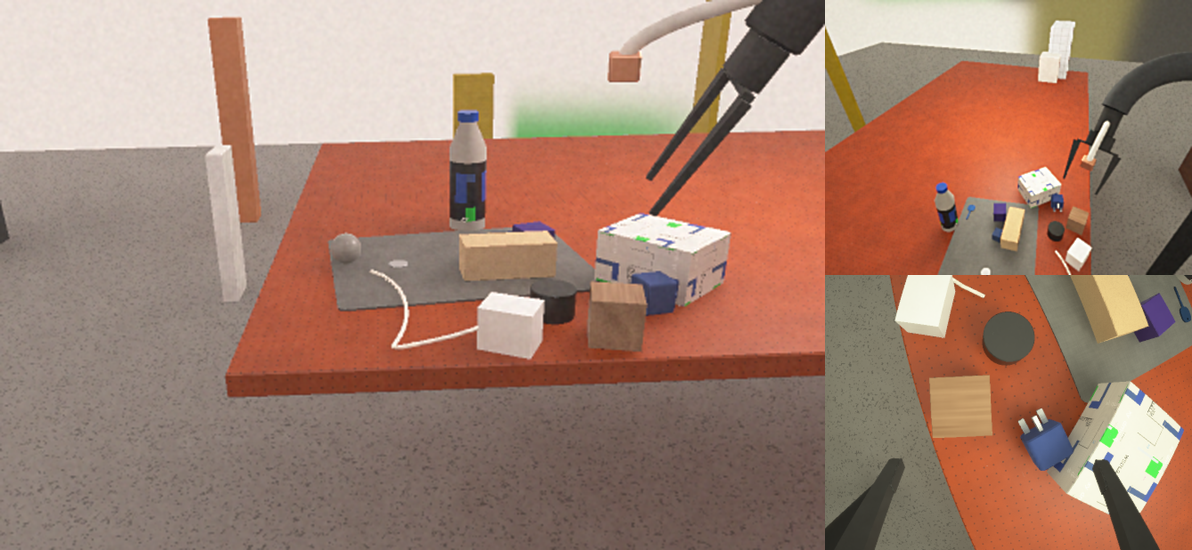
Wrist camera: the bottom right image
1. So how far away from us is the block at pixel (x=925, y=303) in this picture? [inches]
7.6 inches
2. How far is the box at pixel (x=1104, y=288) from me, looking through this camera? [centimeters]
21.1 centimeters
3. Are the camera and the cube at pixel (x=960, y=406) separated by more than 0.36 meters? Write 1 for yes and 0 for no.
0
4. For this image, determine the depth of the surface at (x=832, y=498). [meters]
0.863 meters
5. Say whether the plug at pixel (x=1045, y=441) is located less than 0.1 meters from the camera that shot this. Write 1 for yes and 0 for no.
0
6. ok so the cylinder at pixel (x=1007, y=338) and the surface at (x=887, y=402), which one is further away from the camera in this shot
The surface at (x=887, y=402)
